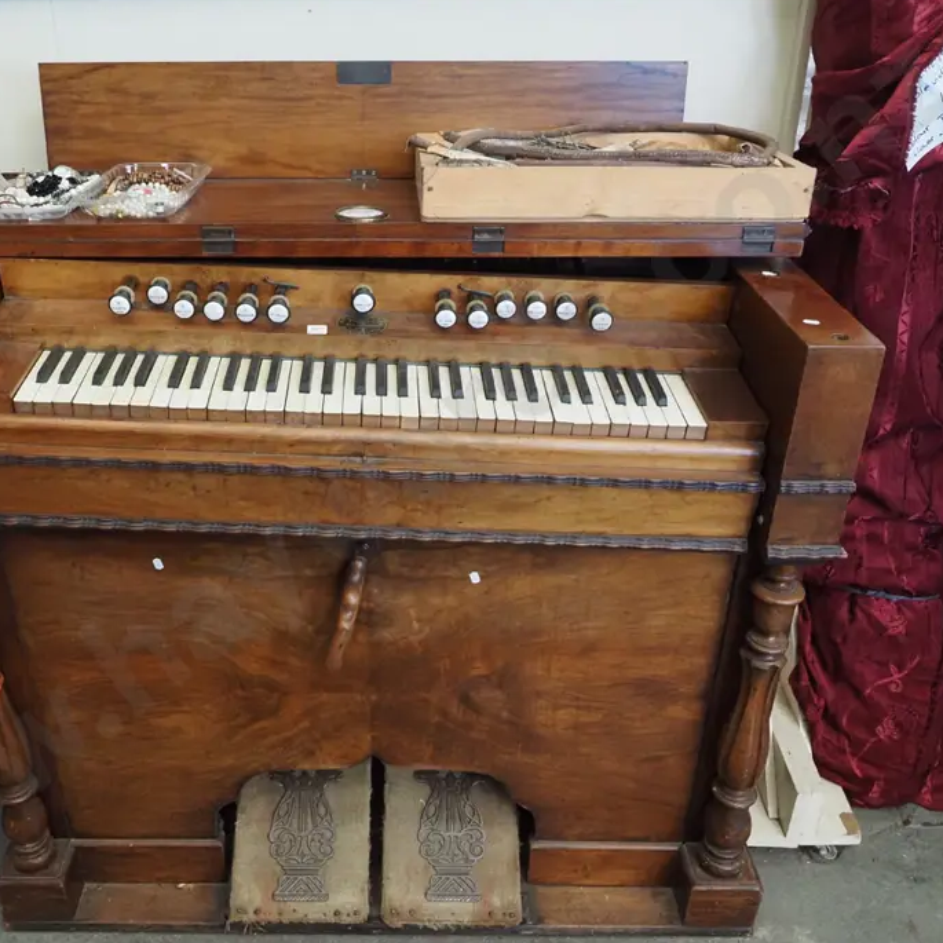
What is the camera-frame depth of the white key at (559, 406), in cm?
125.0
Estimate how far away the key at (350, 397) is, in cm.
124.8
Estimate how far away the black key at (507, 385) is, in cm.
126.0
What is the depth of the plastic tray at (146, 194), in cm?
139.6
